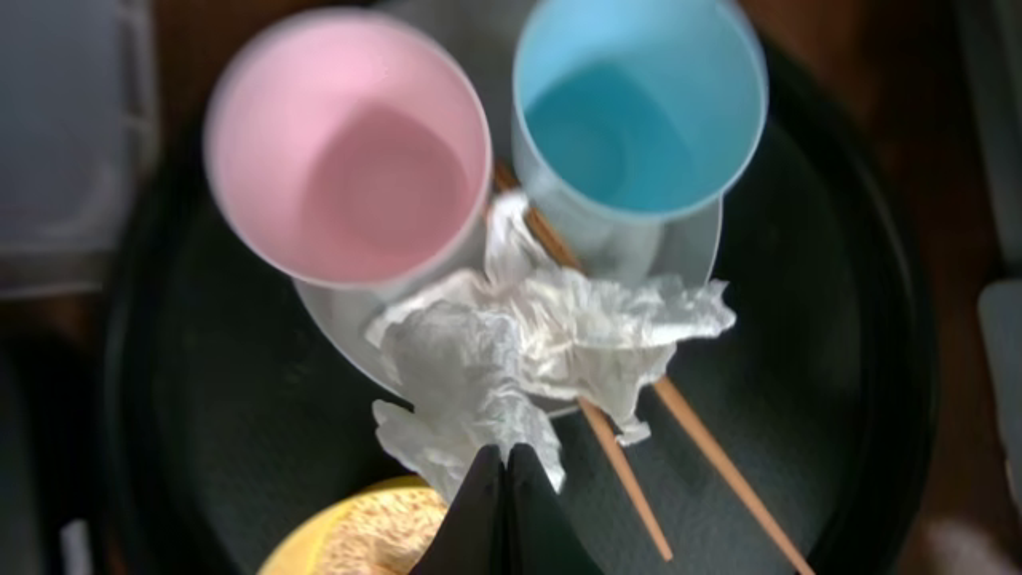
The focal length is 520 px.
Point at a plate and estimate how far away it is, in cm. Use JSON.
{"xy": [708, 262], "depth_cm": 22.7}
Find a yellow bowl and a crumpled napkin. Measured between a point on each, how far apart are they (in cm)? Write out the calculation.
Yellow bowl: at (360, 535), depth ~ 21.9 cm
Crumpled napkin: at (543, 345), depth ~ 20.1 cm
Offset across the image ~ 11.3 cm
Depth offset = 21.9 - 20.1 = 1.8 cm
Total distance = sqrt(offset across the image**2 + depth offset**2) = sqrt(11.3**2 + 1.8**2) = 11.4 cm
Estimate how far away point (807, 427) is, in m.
0.253
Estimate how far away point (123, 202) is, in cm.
22.1
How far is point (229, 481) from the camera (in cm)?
22.4
